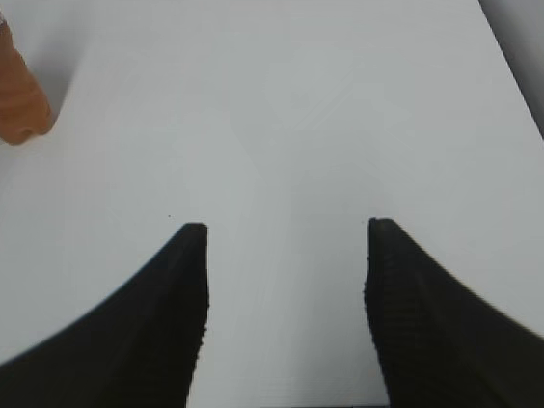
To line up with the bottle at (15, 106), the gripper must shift left.
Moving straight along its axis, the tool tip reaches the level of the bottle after three hundred twenty-seven millimetres.
